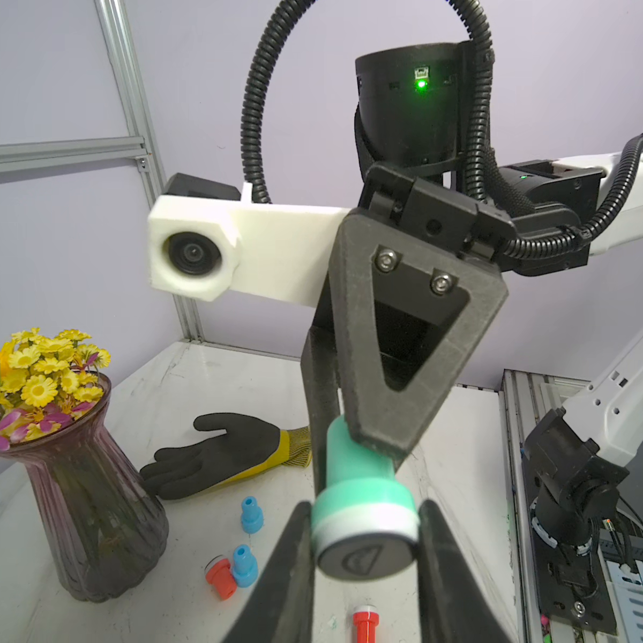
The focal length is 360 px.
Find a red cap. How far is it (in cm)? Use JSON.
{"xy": [218, 570], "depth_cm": 38.9}
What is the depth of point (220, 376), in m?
0.716
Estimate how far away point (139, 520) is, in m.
0.392
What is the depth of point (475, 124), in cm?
16.5
